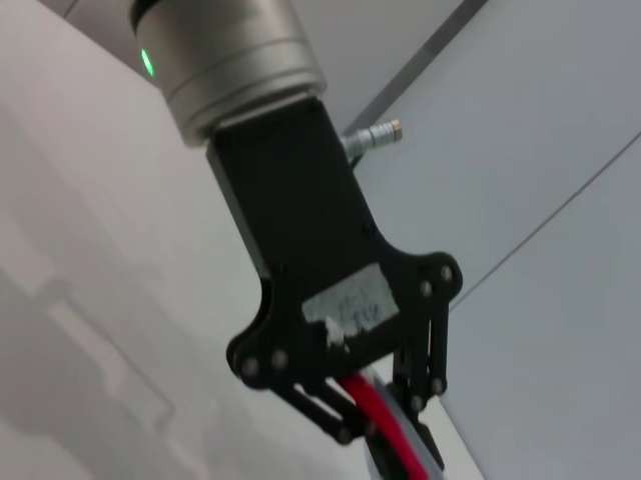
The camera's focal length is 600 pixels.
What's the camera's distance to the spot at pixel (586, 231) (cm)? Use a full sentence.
Seen from the camera, the spot at pixel (586, 231) lies at a depth of 68.8 centimetres.
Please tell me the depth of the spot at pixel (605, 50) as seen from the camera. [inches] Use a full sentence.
The distance between the lens and the spot at pixel (605, 50) is 29.3 inches.
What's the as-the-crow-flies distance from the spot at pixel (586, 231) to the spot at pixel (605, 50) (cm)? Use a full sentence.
The spot at pixel (586, 231) and the spot at pixel (605, 50) sit about 23.3 centimetres from each other.
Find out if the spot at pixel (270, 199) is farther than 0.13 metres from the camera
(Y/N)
Y.
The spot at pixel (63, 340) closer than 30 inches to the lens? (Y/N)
Y.
